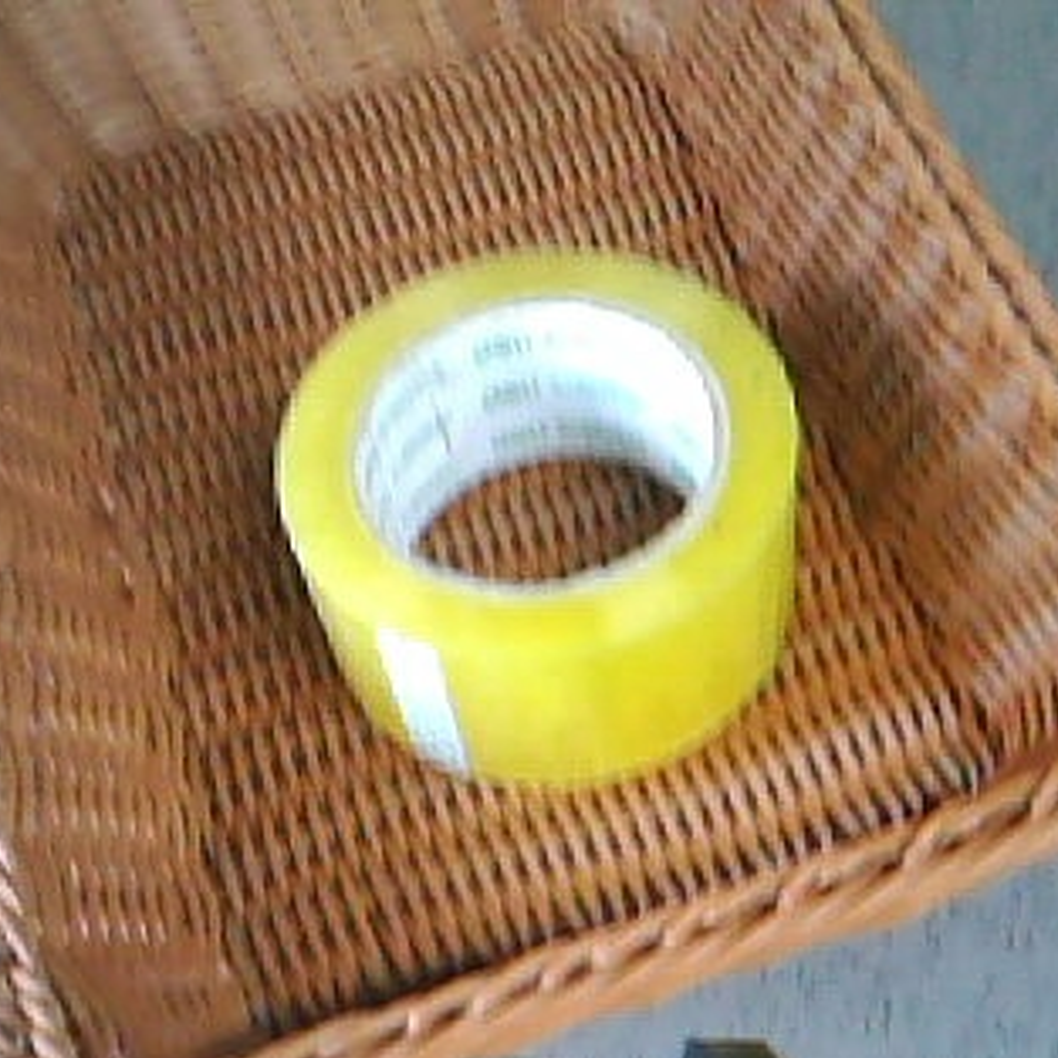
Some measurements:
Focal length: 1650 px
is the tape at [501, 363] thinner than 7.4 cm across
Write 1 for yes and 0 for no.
0
